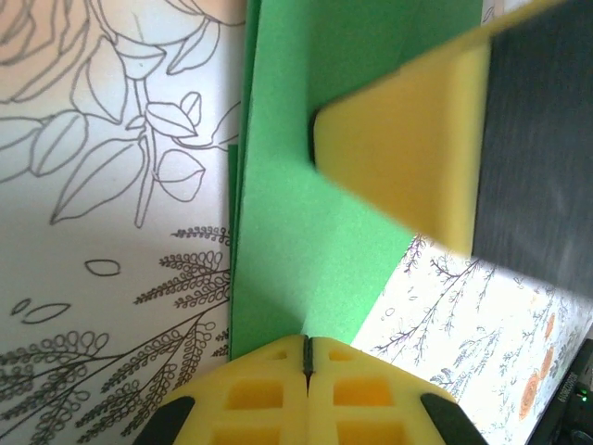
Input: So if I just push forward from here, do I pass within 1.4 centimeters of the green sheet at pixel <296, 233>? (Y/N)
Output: N
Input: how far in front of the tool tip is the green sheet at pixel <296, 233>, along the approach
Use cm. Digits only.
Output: 0.6
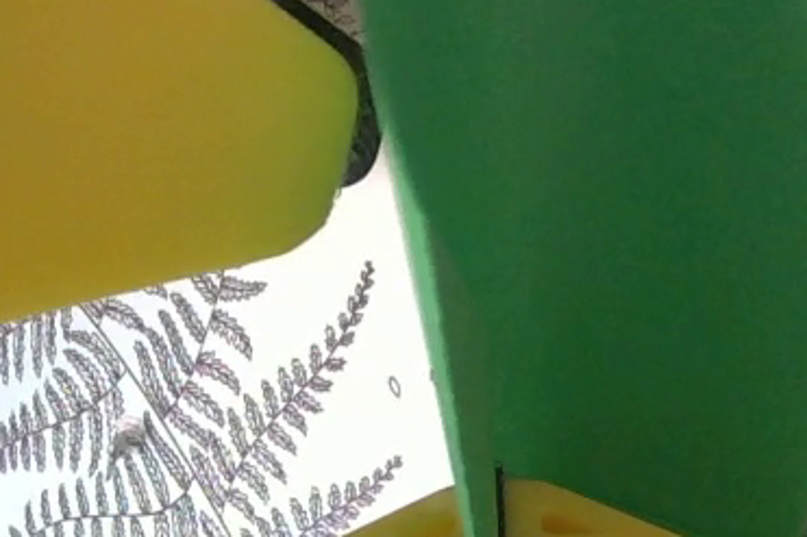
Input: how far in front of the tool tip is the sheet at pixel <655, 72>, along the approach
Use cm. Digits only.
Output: 3.3
